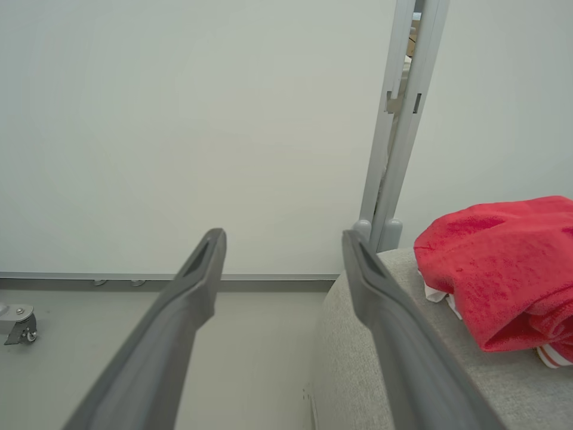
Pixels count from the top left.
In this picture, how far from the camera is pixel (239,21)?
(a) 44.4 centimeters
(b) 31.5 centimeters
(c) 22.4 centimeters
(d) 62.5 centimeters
a
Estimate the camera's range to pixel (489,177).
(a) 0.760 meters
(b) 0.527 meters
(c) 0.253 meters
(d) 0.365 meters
b
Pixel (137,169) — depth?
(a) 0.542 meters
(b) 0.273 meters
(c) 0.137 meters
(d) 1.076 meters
a
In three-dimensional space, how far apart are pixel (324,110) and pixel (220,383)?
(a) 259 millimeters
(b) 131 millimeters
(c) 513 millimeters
c
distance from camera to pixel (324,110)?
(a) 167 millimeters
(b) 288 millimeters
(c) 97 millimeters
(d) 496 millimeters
d
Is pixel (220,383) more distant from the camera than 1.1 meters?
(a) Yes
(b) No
b
